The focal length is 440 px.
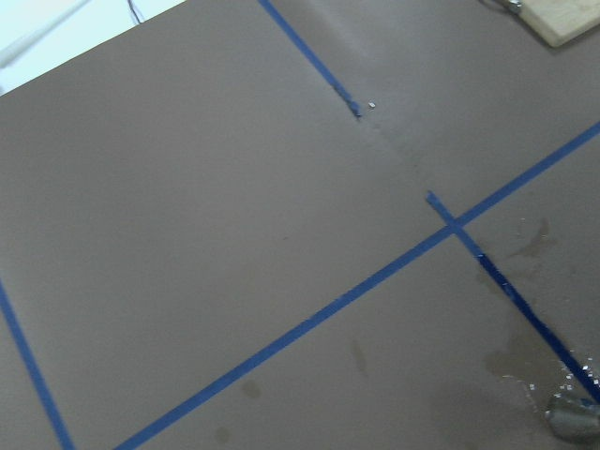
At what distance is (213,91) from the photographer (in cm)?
48.0

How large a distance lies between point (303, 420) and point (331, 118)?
0.296 m

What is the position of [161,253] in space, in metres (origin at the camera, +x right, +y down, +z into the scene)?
(-0.134, 0.025, 0.421)

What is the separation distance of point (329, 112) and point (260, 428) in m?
0.315

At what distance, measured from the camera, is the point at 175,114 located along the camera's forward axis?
47.2 cm

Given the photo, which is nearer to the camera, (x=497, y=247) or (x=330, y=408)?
(x=330, y=408)

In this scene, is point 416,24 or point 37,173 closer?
point 37,173

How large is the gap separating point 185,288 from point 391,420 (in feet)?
0.710

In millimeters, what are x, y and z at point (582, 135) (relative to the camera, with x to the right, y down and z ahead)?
(289, -94, 445)

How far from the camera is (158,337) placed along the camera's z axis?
0.395 meters

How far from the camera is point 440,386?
1.221 ft

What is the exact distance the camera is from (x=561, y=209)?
420 millimetres

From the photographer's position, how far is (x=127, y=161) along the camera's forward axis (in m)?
0.455

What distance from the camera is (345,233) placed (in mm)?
420

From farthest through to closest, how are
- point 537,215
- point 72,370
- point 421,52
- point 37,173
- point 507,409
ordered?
point 421,52
point 37,173
point 537,215
point 72,370
point 507,409

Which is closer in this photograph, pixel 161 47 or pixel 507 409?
pixel 507 409

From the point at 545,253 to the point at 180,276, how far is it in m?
0.343

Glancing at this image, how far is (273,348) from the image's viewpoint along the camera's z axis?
38.8 centimetres

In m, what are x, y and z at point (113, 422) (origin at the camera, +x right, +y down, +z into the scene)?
(-0.160, 0.167, 0.373)

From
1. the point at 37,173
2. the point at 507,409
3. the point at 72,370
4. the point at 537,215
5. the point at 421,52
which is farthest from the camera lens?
the point at 421,52

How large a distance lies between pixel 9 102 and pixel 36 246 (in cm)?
17.9

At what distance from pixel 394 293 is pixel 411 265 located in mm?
32

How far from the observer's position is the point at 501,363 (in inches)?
14.82
